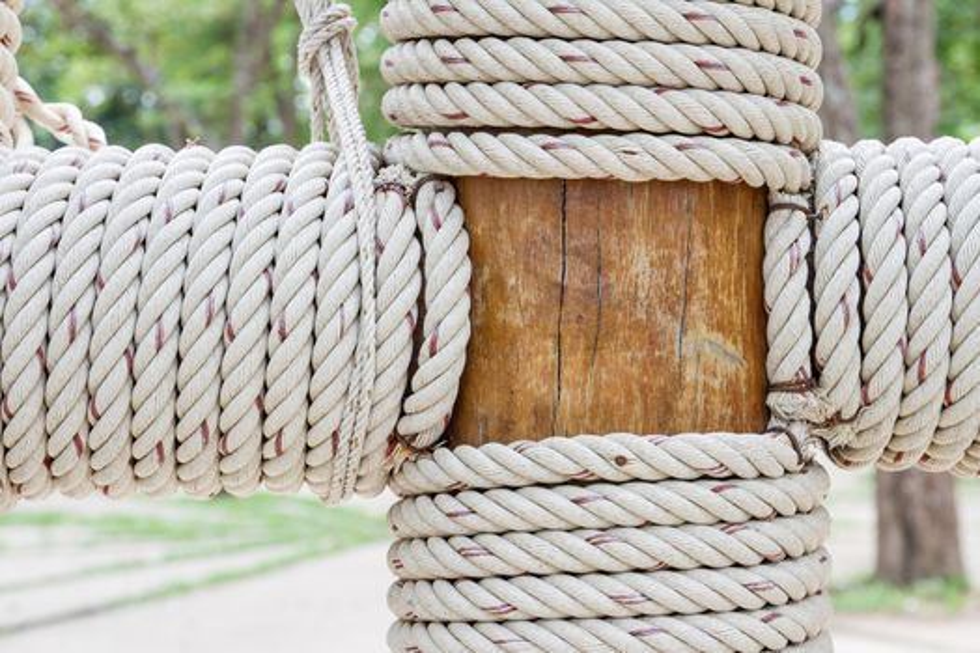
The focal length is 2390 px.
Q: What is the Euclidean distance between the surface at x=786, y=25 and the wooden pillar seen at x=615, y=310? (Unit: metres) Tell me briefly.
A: The distance is about 0.19 m.
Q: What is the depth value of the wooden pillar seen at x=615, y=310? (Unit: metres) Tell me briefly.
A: That's 1.32 m.
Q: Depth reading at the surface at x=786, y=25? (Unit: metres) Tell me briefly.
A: The surface at x=786, y=25 sits about 1.34 m away.
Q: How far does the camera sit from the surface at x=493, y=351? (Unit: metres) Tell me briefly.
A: Looks like 1.33 m.
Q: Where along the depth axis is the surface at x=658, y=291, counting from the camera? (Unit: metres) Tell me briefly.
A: Depth: 1.33 m.
